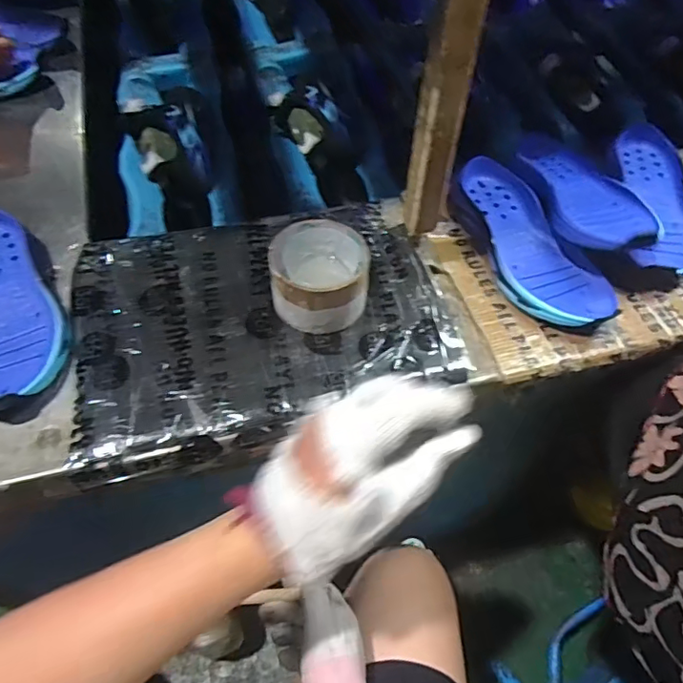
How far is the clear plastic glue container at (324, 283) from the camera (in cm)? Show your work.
Edges: (318, 219), (318, 334)
Physical span ≈ 10.0 cm
Apparent span = 334 - 219 = 115 px
Focal length ≈ 550 px
Depth = focal length * physical span / apparent span = 550 * 10.0 / 115 = 47.8 cm
